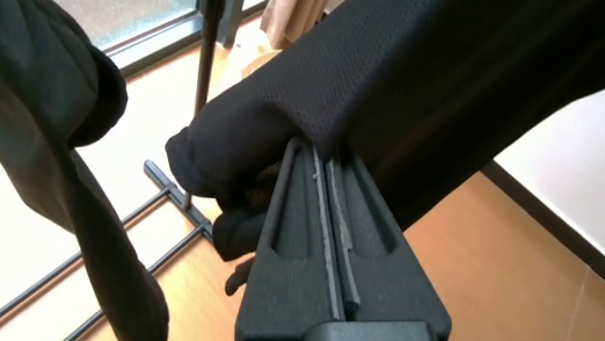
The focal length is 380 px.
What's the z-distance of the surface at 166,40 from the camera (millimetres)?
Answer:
roughly 1399 mm
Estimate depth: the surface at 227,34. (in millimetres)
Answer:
roughly 1489 mm
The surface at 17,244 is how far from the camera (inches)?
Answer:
roughly 39.3 in
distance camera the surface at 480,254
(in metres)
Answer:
roughly 1.460 m
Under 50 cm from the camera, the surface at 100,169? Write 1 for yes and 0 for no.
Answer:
0
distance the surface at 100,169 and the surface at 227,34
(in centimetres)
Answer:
roughly 71.9 cm
